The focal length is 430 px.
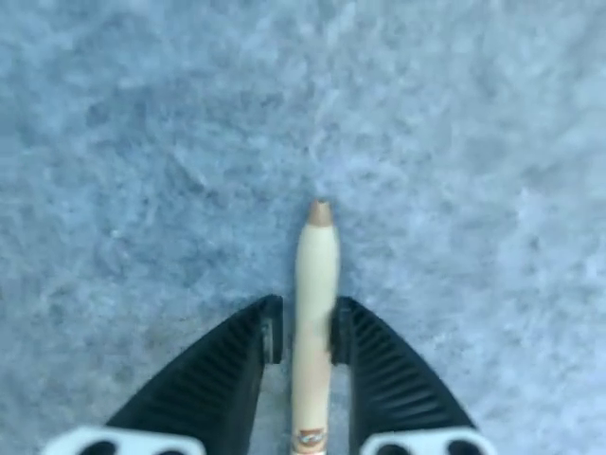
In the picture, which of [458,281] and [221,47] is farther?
[458,281]

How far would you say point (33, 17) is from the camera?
0.302 feet

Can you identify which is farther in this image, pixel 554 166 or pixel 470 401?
pixel 470 401

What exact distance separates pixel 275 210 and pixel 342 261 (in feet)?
0.074

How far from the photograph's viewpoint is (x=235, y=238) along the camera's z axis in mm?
111

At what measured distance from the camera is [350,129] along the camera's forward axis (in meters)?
0.100

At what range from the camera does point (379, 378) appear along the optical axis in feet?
0.302

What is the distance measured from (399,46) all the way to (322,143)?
0.027m

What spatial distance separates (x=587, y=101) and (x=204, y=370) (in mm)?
105

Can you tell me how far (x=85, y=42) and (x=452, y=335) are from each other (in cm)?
11.7

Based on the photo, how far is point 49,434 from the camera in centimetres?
14.1

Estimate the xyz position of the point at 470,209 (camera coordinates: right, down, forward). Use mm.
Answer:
(39, -5, 107)

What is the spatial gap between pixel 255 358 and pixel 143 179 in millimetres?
52

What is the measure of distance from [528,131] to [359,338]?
0.207ft

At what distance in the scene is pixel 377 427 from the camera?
0.081 metres

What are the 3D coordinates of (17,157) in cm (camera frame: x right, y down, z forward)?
(-7.2, -1.7, 10.4)

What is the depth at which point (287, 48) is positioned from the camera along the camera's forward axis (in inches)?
3.70

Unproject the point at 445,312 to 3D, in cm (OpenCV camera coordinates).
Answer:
(3.7, 2.3, 11.9)

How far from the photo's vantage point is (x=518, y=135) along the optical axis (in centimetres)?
10.0

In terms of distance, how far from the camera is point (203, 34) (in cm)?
9.3

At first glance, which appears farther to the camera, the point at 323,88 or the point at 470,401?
the point at 470,401
